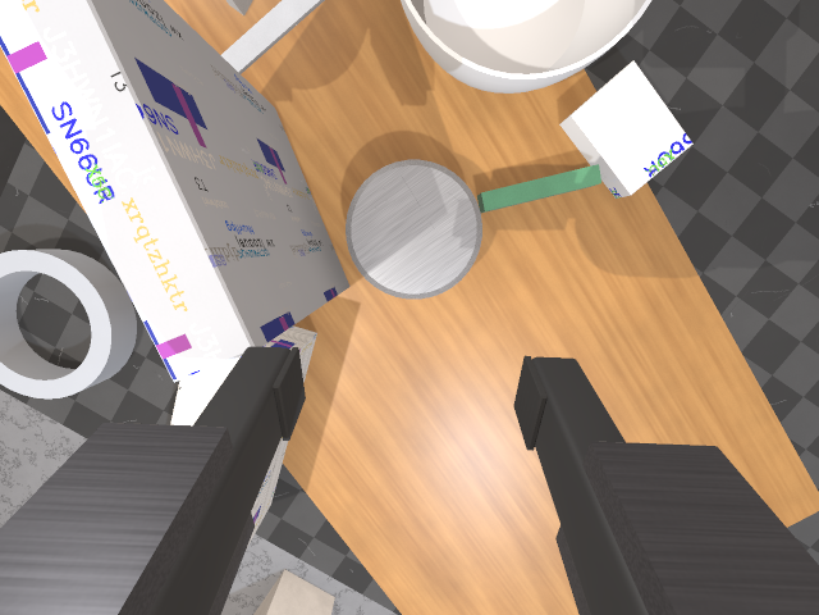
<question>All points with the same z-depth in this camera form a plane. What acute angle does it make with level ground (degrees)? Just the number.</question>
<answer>10</answer>
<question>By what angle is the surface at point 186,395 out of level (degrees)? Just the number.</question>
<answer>0</answer>
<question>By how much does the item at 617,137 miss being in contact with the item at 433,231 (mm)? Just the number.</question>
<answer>77</answer>
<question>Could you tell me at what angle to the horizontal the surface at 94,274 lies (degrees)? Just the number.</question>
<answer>89</answer>
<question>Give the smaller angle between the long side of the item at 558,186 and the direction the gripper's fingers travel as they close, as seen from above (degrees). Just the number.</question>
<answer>15</answer>
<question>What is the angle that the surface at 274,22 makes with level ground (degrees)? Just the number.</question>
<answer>0</answer>
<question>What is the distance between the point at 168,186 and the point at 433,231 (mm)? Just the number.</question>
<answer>152</answer>
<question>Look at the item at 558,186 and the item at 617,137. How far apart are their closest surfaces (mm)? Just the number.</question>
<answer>3</answer>
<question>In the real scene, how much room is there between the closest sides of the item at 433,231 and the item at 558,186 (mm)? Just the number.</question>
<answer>5</answer>
